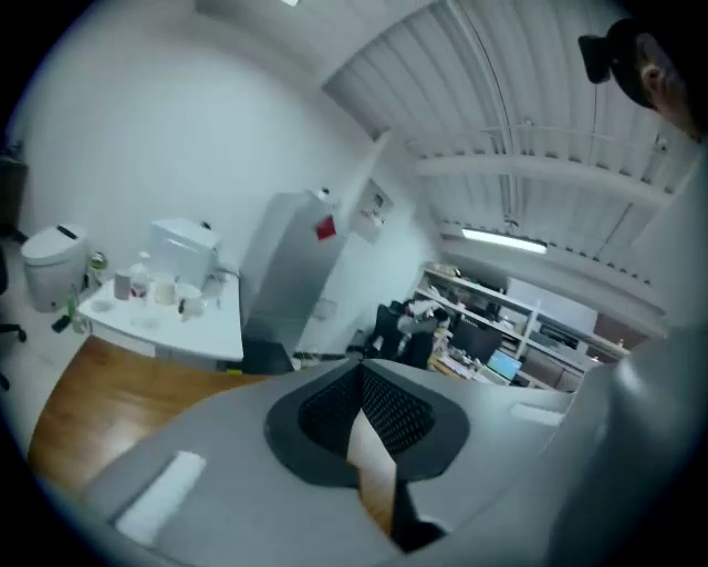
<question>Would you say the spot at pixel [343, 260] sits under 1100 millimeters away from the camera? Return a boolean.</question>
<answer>false</answer>
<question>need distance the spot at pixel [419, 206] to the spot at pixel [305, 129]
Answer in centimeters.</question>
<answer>178.2 centimeters</answer>
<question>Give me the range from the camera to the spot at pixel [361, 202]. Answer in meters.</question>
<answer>1.630 meters</answer>
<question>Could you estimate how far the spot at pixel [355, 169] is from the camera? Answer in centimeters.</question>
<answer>158.3 centimeters</answer>
